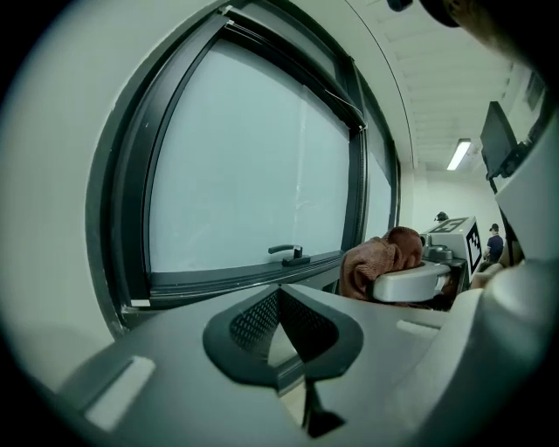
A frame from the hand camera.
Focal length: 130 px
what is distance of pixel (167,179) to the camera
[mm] 224 millimetres
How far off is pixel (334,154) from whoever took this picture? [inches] 22.8 inches
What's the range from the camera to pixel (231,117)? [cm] 28.9 centimetres
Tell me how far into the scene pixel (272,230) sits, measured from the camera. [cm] 40.0 centimetres
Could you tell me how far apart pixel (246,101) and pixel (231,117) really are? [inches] 3.2 inches
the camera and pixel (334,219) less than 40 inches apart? yes
